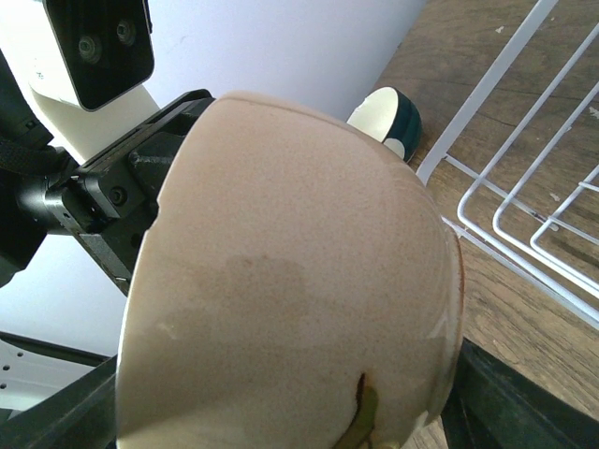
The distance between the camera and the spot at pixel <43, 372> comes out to 41.1 centimeters.
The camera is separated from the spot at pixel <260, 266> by 6.9 centimeters.
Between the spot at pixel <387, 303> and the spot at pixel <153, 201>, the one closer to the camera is the spot at pixel <387, 303>.
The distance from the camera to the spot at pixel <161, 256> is 6.5 centimeters.
